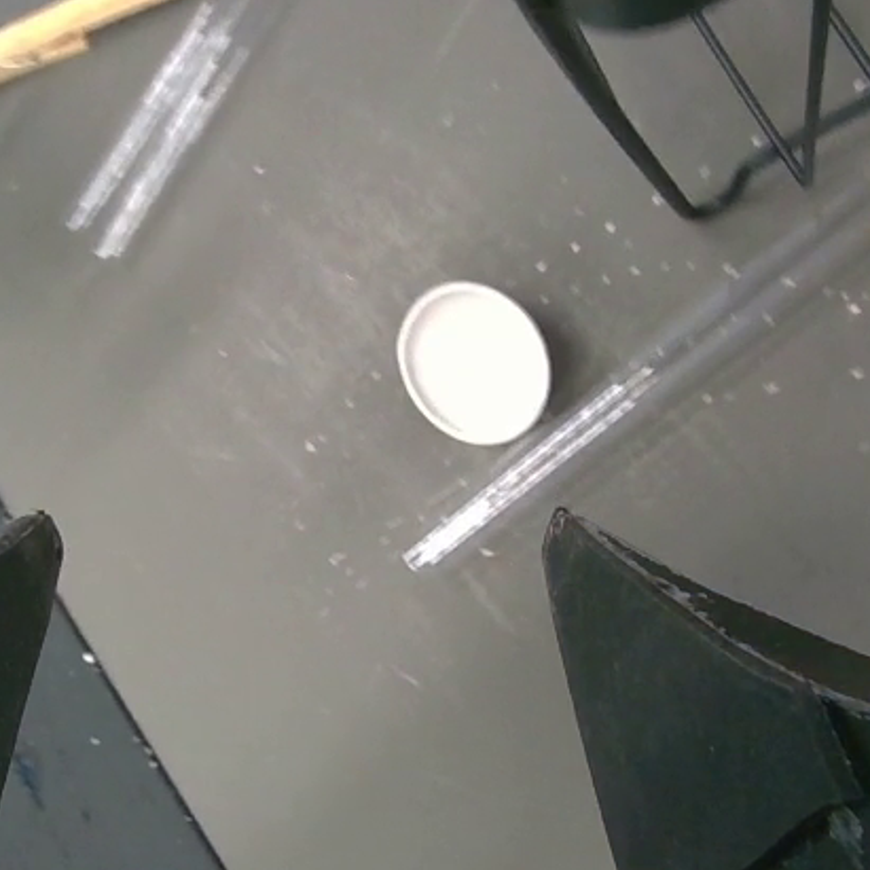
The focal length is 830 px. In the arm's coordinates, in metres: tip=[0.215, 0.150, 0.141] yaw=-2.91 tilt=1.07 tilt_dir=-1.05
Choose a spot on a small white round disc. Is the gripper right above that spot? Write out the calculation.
Small white round disc: at (475, 363)
Where the gripper would land: (499, 530)
Error right in the picture ~ -0.002 m
Error up in the picture ~ 0.052 m
Picture right, in the arm's axes = (cos(yaw), sin(yaw)) = (cos(-2.91), sin(-2.91)) = (-0.973, -0.230)
Picture up, in the arm's axes = (-sin(yaw), cos(yaw)) = (0.230, -0.973)
Move = error right * picture right + error up * picture up = -0.002 * (-0.973, -0.230) + 0.052 * (0.230, -0.973) = (0.014, -0.050) m
New position = tip + move = (0.215, 0.150) + (0.014, -0.050) = (0.229, 0.100) m
Distance to move = sqrt(0.014**2 + (-0.050)**2) = 0.052 m
Lined up (within 0.02 m)? 0.052 >= 0.02, so no
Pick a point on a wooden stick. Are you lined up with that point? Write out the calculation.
Wooden stick: at (51, 34)
Where the gripper would land: (499, 530)
Error right in the picture ~ -0.195 m
Error up in the picture ~ 0.221 m
Picture right, in the arm's axes = (cos(yaw), sin(yaw)) = (cos(-2.91), sin(-2.91)) = (-0.973, -0.230)
Picture up, in the arm's axes = (-sin(yaw), cos(yaw)) = (0.230, -0.973)
Move = error right * picture right + error up * picture up = -0.195 * (-0.973, -0.230) + 0.221 * (0.230, -0.973) = (0.241, -0.170) m
New position = tip + move = (0.215, 0.150) + (0.241, -0.170) = (0.456, -0.020) m
Distance to move = sqrt(0.241**2 + (-0.170)**2) = 0.295 m
Lined up (within 0.02 m)? 0.295 >= 0.02, so no
